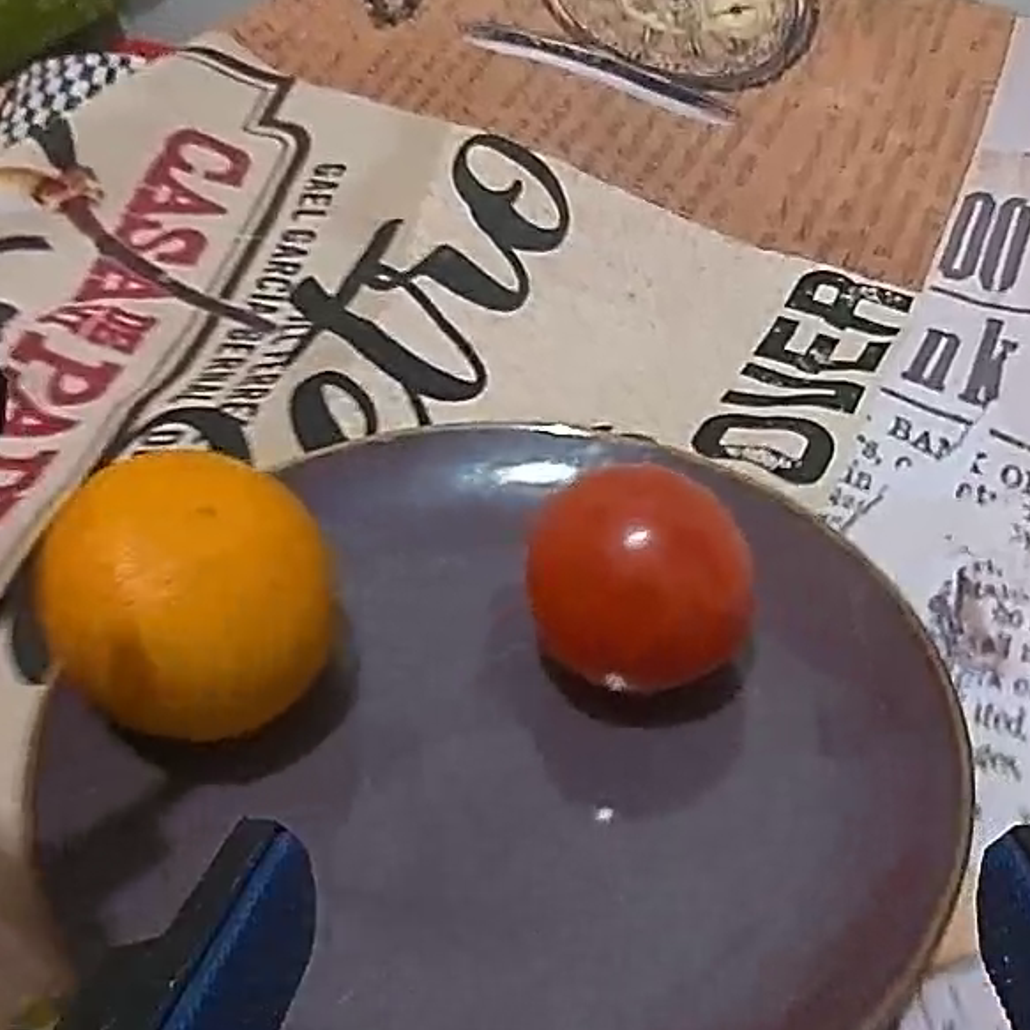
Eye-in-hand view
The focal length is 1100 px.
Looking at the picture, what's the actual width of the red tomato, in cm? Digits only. 4.7
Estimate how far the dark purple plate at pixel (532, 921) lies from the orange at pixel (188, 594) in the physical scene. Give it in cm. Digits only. 9.1
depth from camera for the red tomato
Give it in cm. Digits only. 21.5
